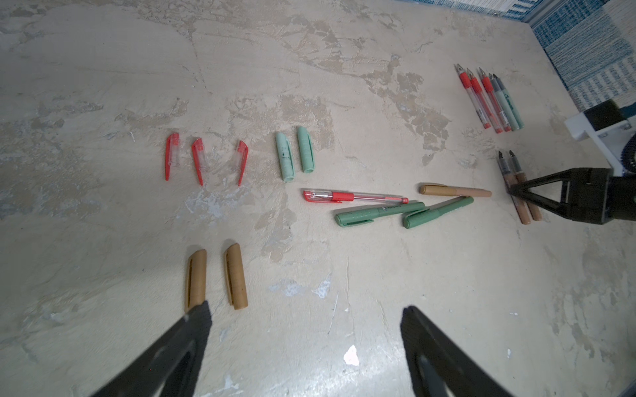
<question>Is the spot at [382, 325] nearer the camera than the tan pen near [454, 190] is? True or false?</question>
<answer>true</answer>
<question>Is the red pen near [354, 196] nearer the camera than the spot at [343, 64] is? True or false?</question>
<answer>true</answer>
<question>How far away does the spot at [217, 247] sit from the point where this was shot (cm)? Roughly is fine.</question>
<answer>23 cm</answer>
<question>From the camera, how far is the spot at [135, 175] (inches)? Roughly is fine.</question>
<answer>9 in</answer>
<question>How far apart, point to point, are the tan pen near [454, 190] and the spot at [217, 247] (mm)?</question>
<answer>335 mm</answer>
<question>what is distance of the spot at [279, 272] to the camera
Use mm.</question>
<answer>241 mm</answer>
